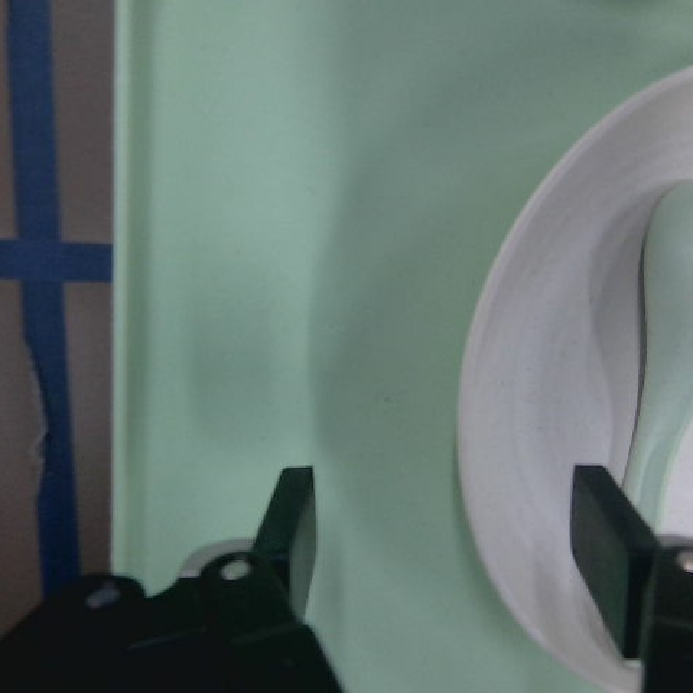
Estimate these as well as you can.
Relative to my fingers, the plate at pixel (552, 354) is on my right.
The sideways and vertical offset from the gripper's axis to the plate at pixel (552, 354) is 3.2 cm to the right and 2.9 cm up.
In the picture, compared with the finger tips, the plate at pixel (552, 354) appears higher.
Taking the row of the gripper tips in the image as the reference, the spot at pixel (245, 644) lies below it.
